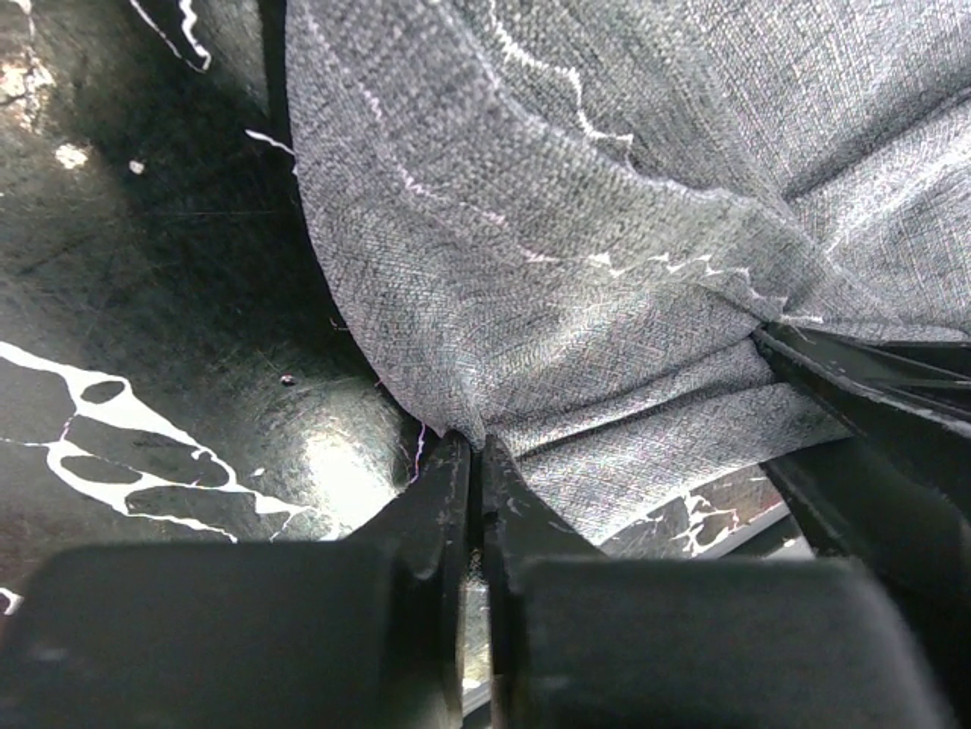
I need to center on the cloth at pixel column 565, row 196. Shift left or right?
Right
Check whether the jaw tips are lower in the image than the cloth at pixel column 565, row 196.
Yes
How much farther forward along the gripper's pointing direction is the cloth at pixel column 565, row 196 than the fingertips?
Roughly 0.015m
